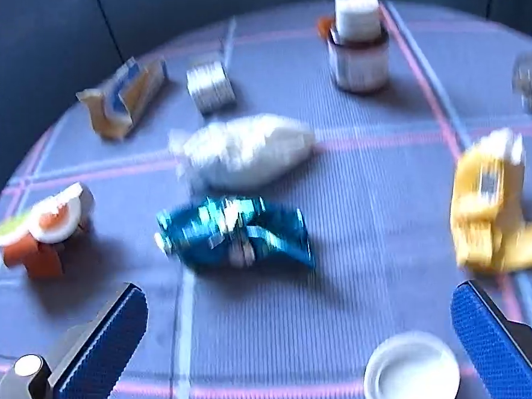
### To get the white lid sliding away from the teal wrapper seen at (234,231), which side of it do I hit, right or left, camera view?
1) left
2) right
1

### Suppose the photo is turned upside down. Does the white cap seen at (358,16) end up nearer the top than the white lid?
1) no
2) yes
1

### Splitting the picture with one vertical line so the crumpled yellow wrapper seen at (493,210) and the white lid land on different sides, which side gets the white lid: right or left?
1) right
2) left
2

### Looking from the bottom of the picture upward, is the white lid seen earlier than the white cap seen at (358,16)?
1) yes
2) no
1

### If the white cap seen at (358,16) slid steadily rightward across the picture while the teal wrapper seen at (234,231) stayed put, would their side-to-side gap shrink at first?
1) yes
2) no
2

